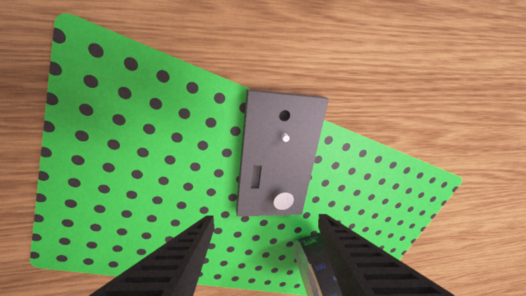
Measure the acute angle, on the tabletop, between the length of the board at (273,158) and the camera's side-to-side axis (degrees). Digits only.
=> 83
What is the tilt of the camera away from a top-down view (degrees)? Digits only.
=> 26
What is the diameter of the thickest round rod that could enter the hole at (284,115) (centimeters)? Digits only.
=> 1.0
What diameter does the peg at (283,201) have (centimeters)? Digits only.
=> 2.0
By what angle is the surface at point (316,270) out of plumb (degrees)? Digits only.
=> 22
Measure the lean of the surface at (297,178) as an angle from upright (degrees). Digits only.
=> 90
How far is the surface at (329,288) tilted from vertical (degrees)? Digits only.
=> 42
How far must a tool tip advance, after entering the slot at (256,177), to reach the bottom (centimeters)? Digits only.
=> 0.5
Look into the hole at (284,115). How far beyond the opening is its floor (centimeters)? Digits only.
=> 0.8
